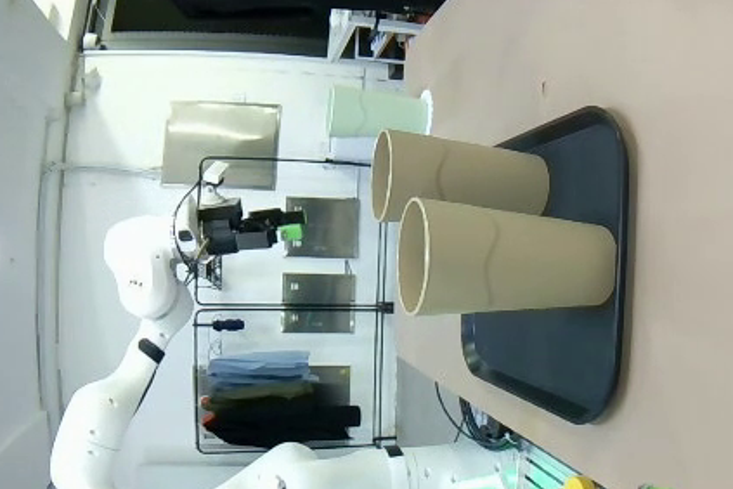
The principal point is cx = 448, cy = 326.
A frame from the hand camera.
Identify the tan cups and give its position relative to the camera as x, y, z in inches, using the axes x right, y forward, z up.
(1.3, 17.2, 1.8)

